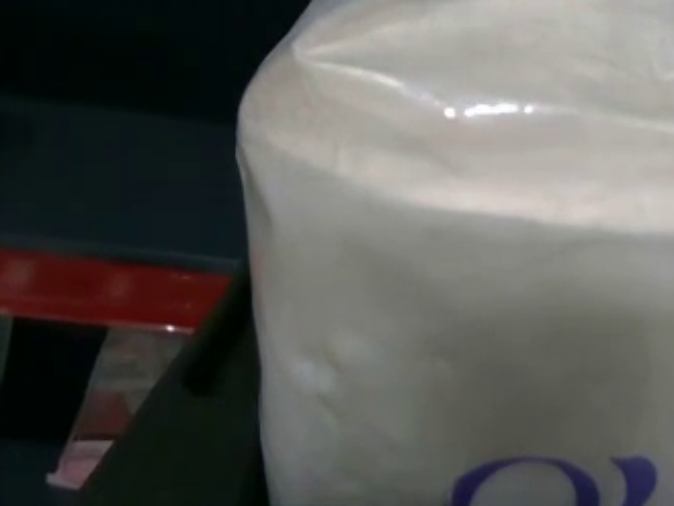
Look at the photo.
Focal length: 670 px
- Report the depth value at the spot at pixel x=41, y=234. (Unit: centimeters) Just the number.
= 41.7
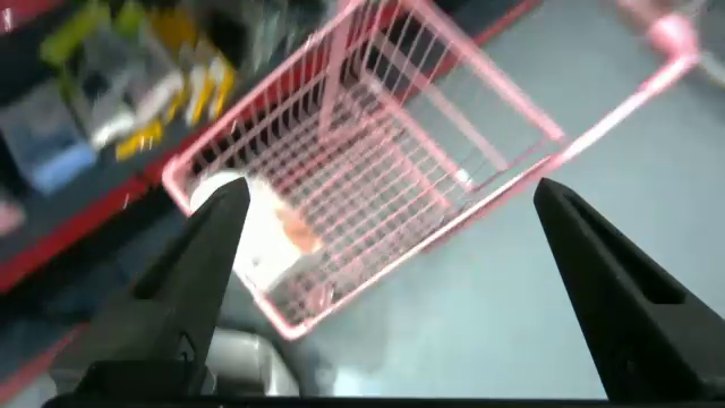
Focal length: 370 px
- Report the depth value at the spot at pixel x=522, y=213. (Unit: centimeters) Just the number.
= 124.5
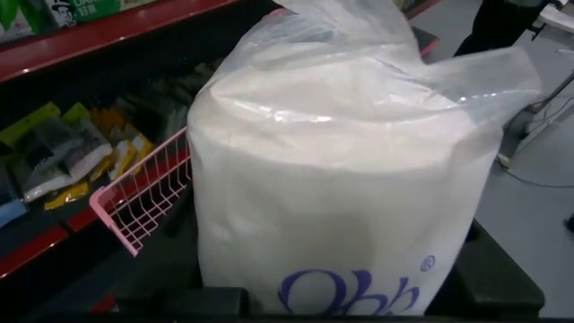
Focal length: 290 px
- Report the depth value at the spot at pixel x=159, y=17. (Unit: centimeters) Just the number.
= 58.5
